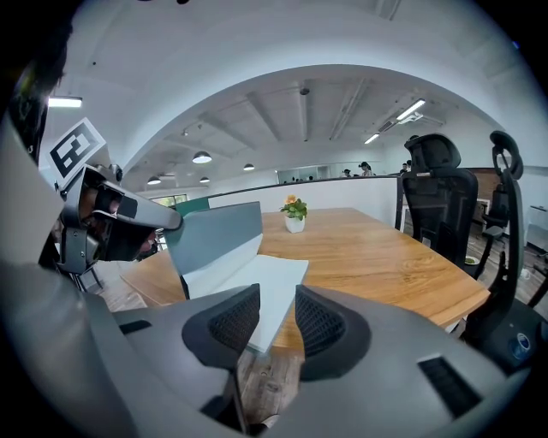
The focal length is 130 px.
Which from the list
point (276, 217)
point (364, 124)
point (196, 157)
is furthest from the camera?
point (364, 124)

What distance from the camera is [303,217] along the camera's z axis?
0.52 m

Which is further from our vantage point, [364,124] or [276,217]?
[364,124]

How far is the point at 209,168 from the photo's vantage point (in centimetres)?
557.8

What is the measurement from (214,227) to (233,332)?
0.17 m

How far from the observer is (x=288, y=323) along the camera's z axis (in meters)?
0.15

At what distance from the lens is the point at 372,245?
0.34 meters

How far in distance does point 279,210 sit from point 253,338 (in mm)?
1051

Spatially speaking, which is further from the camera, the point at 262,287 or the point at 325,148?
the point at 325,148

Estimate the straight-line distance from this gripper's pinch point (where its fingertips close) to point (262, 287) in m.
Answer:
0.14

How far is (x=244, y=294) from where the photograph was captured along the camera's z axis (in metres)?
0.09

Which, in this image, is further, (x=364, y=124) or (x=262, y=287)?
(x=364, y=124)

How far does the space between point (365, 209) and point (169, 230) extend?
1.21 metres

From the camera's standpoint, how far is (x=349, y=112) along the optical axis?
3139mm

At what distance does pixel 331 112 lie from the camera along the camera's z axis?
3387mm

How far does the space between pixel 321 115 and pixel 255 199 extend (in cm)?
454.9

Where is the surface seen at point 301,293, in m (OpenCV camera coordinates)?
(0.019, 0.057, 0.092)

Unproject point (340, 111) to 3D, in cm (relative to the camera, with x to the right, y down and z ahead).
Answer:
(208.7, -358.8, 325.5)

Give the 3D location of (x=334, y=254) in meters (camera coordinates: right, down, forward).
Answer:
(0.153, 0.091, 0.323)

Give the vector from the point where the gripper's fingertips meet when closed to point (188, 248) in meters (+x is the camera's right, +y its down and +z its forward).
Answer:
(-0.116, -0.014, 0.052)

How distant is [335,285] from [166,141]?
5.22m

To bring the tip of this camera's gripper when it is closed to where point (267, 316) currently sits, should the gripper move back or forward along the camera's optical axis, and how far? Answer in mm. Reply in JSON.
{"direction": "forward", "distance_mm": 53}

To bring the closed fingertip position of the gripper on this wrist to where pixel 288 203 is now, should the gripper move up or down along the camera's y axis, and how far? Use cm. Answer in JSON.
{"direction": "up", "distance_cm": 12.1}

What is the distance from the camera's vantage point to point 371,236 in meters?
0.39

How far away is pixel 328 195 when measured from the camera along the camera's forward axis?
3.326ft

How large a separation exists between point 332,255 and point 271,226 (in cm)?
40.8

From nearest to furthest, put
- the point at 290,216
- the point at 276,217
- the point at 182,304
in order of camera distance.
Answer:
1. the point at 182,304
2. the point at 290,216
3. the point at 276,217
